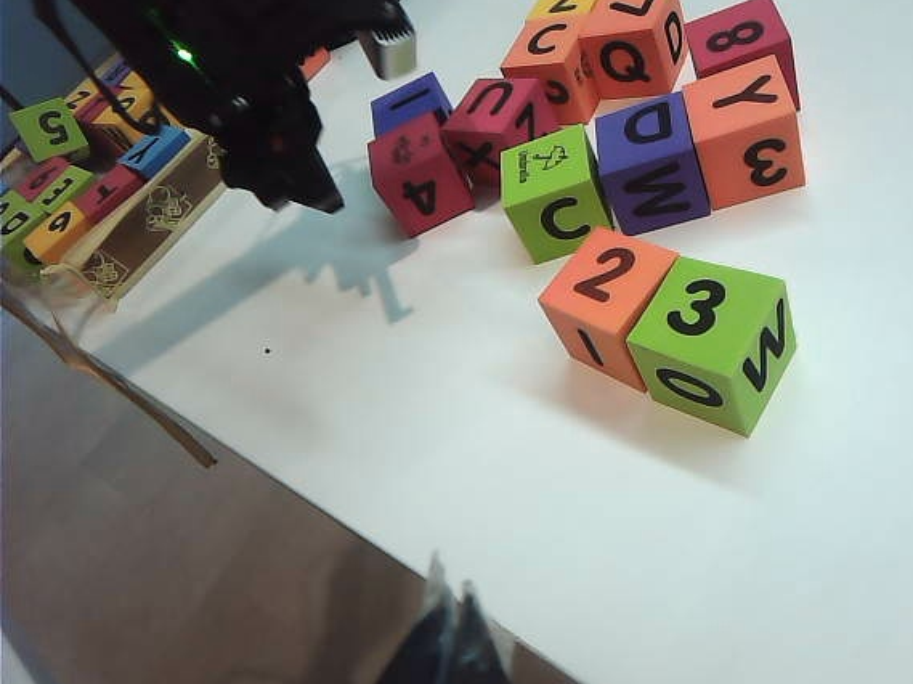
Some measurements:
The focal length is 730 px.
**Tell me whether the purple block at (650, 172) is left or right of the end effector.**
I'd say right.

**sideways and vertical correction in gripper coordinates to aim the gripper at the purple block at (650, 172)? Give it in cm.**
Go 6.9 cm right and 5.0 cm down.

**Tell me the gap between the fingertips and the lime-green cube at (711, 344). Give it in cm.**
approx 21.9 cm

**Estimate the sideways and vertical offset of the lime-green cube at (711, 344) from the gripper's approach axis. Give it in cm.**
Go 8.1 cm right and 8.0 cm down.

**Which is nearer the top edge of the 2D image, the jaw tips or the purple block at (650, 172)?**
The purple block at (650, 172) is nearer the top of the 2D image than the jaw tips.

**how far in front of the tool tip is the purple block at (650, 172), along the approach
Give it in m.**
About 0.304 m, forward only.

